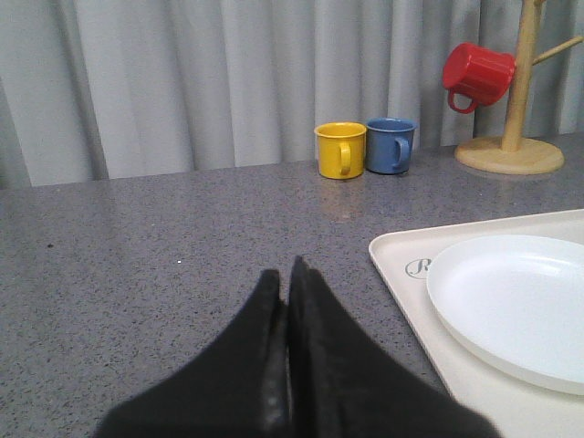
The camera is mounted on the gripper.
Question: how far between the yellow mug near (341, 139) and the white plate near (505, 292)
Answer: about 31.0 centimeters

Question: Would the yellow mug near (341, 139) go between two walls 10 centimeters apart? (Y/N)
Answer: Y

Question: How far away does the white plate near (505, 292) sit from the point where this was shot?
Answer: about 39.0 centimeters

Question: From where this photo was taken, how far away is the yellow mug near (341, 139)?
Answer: about 62.6 centimeters

